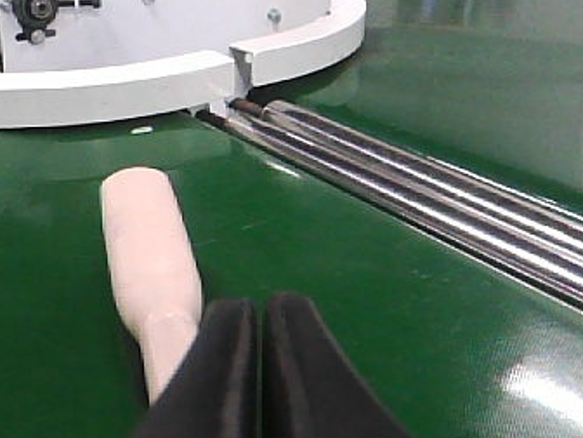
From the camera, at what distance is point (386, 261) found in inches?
19.79

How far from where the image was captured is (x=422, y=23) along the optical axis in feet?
3.326

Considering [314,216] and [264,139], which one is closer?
[314,216]

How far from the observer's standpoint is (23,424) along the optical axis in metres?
0.369

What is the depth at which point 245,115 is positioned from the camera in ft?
2.324

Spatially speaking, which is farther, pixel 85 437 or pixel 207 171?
pixel 207 171

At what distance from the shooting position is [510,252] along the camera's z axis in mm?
518

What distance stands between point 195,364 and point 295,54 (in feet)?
2.251

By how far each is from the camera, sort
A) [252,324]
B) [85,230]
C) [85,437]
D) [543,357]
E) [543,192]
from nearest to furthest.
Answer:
[252,324] < [85,437] < [543,357] < [85,230] < [543,192]

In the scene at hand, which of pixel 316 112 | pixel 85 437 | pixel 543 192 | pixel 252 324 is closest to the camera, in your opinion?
pixel 252 324

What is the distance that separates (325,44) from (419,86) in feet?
0.314

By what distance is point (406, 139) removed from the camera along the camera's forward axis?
678mm

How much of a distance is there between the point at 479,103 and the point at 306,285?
35.7 centimetres

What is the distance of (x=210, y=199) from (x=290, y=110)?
0.594 feet

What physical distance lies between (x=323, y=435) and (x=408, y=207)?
0.490 m

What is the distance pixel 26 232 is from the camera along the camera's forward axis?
51.7cm

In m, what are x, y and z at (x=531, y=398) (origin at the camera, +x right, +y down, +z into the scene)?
(0.107, 0.079, 0.399)

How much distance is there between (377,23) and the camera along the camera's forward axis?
1018 millimetres

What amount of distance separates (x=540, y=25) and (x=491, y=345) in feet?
2.239

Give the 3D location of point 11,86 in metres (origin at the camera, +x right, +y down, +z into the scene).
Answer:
(-0.213, -0.101, 0.641)

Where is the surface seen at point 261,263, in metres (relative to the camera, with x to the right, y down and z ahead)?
(-0.017, 0.025, 0.496)

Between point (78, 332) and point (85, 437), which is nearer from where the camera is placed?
point (85, 437)

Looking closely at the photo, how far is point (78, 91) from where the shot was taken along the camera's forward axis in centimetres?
65.0
